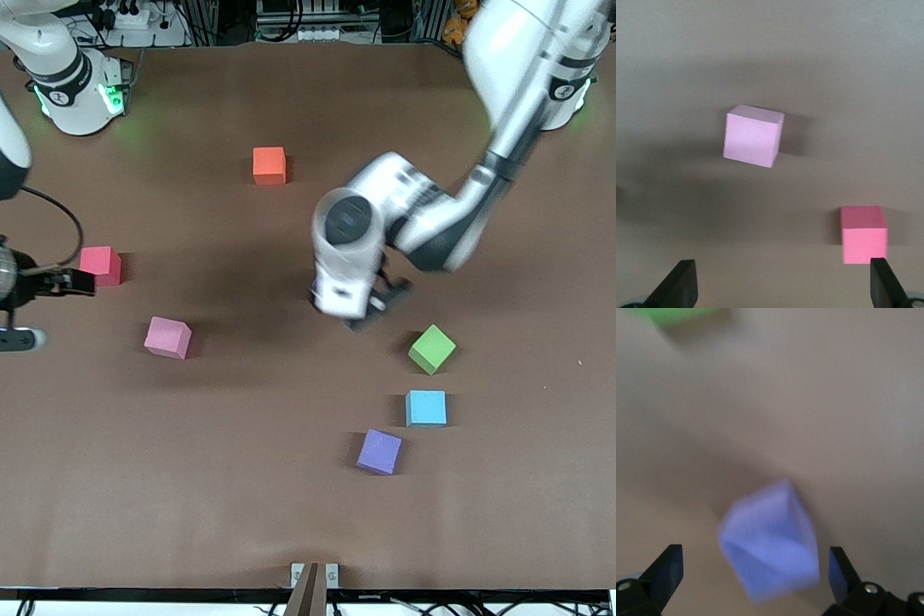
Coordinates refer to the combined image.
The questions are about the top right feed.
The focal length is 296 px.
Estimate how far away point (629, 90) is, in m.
0.416
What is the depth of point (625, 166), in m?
0.460
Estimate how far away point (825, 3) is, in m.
0.358
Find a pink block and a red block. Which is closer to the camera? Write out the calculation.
Pink block: pixel (754, 135), depth ≈ 36.2 cm
Red block: pixel (864, 234), depth ≈ 40.3 cm
Depths: 36.2 < 40.3
Closer to the camera: pink block
